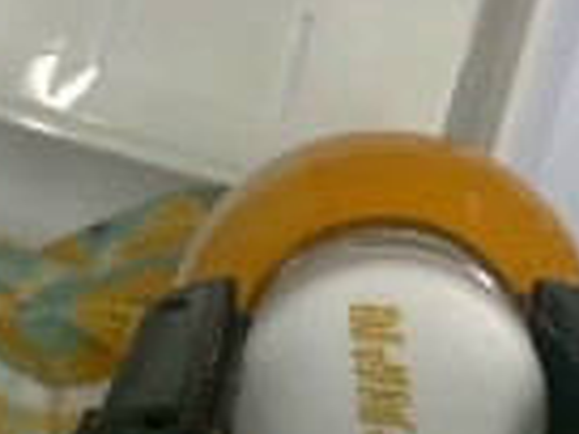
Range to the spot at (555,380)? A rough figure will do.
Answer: 92 millimetres
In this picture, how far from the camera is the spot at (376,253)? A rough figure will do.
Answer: 93 millimetres
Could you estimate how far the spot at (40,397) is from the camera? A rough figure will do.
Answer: 242 millimetres
